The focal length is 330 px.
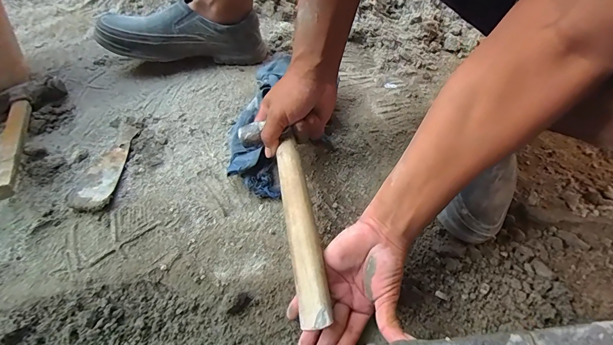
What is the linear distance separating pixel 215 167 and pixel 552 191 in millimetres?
468

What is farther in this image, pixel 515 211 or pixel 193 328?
pixel 515 211

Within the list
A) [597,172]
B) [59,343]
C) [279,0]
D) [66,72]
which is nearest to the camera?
[59,343]

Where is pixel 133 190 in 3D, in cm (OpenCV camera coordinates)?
(-22.1, 2.4, 42.4)

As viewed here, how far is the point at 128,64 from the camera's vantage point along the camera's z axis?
0.602 m

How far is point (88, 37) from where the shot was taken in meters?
0.643

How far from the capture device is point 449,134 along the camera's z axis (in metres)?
0.296

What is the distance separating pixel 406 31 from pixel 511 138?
501 millimetres

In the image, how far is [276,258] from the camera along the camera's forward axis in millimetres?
385

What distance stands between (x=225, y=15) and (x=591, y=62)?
0.477m

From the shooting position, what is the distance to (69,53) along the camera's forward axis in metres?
0.610

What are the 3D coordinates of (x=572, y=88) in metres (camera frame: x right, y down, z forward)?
(0.201, -0.063, 0.249)

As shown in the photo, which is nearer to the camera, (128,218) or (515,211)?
(128,218)

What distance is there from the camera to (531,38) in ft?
0.839

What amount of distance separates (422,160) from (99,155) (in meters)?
0.418

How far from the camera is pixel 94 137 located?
18.71 inches

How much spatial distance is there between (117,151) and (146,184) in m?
0.072

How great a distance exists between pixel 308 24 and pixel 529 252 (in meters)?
0.398

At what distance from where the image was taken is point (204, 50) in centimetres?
56.7

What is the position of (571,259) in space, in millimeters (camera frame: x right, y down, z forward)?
(343, 112, 429)

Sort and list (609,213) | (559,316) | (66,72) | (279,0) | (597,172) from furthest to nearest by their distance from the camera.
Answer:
(279,0) → (66,72) → (597,172) → (609,213) → (559,316)

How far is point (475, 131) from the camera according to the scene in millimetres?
284

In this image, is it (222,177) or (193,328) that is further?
(222,177)
